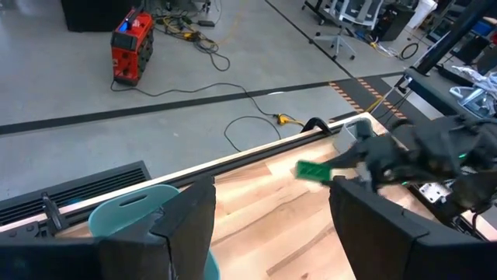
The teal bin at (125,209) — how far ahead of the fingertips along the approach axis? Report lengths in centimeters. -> That'd be 26.9 cm.
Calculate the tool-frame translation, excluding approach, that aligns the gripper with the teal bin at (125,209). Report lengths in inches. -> Shift 9.0 in to the left and 7.9 in down.
